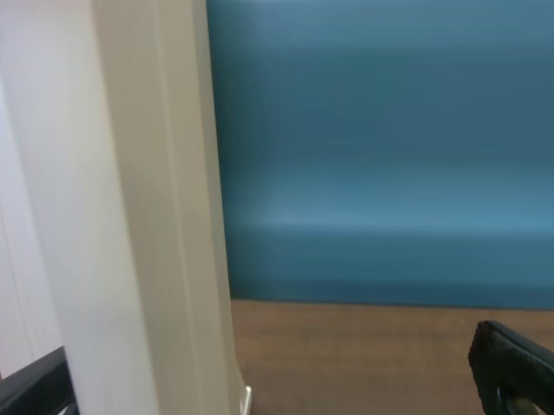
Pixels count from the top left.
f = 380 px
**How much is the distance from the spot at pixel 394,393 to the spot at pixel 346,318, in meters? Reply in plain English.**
The segment joining the spot at pixel 394,393 and the spot at pixel 346,318 has a length of 0.085 m.

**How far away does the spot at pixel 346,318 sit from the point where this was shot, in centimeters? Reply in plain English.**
The spot at pixel 346,318 is at a depth of 35.8 cm.

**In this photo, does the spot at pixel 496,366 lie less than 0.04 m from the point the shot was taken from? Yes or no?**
No.

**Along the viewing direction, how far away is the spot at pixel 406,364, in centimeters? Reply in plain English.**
In camera coordinates, the spot at pixel 406,364 has a depth of 30.8 cm.

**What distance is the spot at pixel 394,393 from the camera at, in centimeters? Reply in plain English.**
From where the picture was taken, the spot at pixel 394,393 is about 28.6 cm away.

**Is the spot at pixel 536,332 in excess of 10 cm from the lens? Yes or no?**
Yes.

